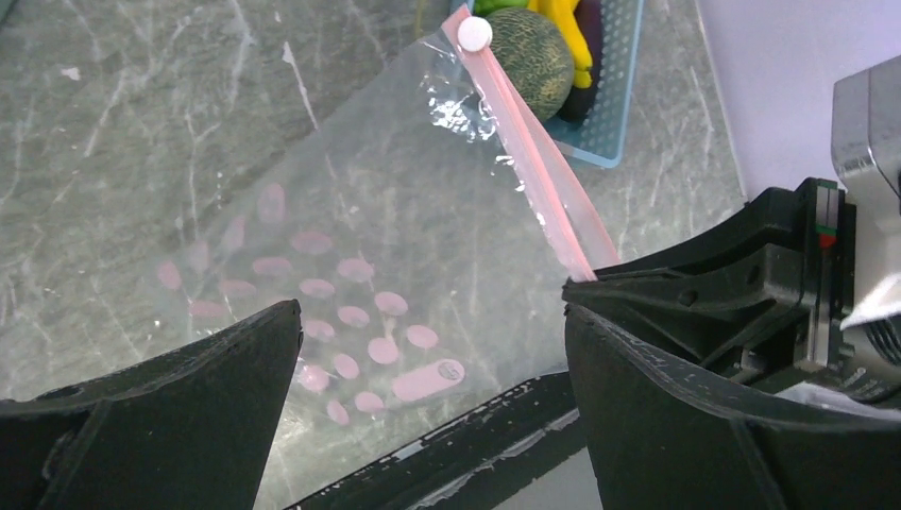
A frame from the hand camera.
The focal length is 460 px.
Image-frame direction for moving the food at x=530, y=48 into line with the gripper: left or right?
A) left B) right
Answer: A
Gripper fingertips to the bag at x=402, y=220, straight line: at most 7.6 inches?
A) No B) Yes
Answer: A
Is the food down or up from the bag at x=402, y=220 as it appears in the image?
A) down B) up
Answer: B
